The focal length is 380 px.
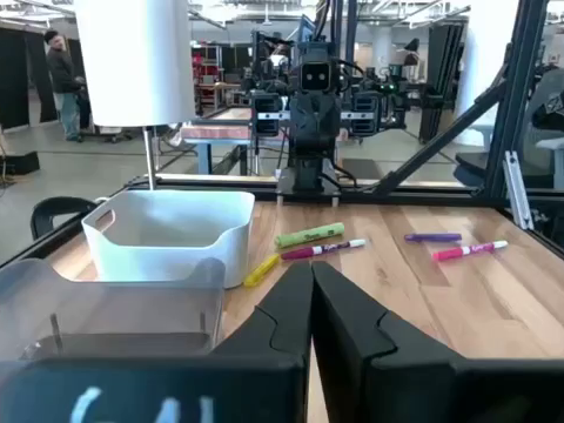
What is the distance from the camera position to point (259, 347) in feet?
0.195

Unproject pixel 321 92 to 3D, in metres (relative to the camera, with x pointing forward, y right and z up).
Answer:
(0.557, 0.057, 0.174)

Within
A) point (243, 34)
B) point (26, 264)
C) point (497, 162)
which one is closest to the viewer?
point (26, 264)

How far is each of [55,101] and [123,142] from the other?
1.152m

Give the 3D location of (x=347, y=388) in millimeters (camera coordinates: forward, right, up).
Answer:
(72, 12, -34)

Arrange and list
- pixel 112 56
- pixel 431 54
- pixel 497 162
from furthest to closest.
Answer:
1. pixel 431 54
2. pixel 497 162
3. pixel 112 56

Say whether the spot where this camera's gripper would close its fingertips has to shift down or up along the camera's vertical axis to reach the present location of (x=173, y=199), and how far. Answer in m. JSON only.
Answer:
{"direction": "up", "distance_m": 0.038}

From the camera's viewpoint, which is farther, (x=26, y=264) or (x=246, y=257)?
(x=246, y=257)

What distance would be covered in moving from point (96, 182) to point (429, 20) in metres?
3.597

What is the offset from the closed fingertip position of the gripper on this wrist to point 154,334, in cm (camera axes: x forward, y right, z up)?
(26.1, -13.5, -10.0)

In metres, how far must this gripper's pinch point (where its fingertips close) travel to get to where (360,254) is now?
0.453

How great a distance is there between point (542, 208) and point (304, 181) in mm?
467

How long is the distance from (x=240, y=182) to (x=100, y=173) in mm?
3785

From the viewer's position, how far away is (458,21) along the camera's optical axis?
136.49 inches

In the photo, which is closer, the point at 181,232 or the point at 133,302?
the point at 133,302

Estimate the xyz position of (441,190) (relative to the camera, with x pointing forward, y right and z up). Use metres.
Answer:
(0.786, 0.329, 0.042)

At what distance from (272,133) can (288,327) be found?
1.793 ft

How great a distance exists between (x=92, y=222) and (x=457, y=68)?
12.535ft

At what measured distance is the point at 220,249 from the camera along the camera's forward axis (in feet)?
1.396

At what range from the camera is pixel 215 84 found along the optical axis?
3.879 meters

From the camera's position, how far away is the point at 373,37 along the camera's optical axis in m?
3.769

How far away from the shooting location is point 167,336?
367 millimetres

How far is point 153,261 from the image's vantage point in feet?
1.424

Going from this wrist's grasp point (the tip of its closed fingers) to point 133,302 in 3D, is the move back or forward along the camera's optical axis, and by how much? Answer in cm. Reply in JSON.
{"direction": "forward", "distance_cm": 25.5}

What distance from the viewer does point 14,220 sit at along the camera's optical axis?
2932mm

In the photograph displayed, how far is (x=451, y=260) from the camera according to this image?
0.531 meters

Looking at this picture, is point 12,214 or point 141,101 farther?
point 12,214
